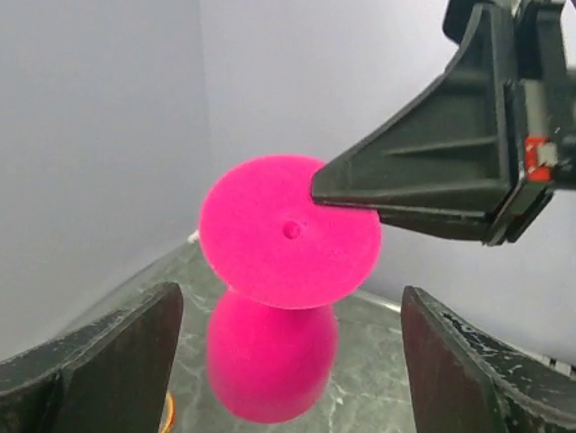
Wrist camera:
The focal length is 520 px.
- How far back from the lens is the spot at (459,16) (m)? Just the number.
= 0.293
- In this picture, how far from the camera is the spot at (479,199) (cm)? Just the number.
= 21.0
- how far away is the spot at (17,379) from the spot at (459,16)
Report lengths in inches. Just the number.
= 11.4
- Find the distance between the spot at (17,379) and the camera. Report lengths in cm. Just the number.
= 8.0
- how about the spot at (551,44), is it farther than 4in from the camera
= Yes
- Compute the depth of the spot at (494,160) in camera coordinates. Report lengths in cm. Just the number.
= 21.1
